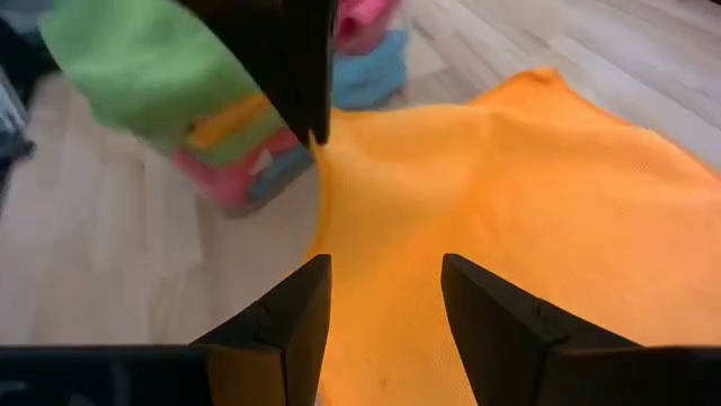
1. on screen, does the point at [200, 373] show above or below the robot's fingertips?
In the 2D image, the point at [200, 373] is below the robot's fingertips.
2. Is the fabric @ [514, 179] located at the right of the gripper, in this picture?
yes
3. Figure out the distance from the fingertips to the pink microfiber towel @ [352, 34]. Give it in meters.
Distance is 0.249 meters.
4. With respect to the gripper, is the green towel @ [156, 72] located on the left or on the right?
Looks like left.
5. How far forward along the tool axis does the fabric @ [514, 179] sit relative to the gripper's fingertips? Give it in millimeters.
About 164 millimeters along the axis.
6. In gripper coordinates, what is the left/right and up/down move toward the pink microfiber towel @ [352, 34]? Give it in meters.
Move the gripper 0.016 meters left and 0.082 meters up.
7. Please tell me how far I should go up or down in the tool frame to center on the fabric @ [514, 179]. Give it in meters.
The gripper's vertical error to the fabric @ [514, 179], expressed in its own frame, is 0.021 meters down.
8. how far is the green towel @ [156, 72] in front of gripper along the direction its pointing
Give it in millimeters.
Around 119 millimeters to go.
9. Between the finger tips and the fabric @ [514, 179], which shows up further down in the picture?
In the picture, the finger tips appear further down.
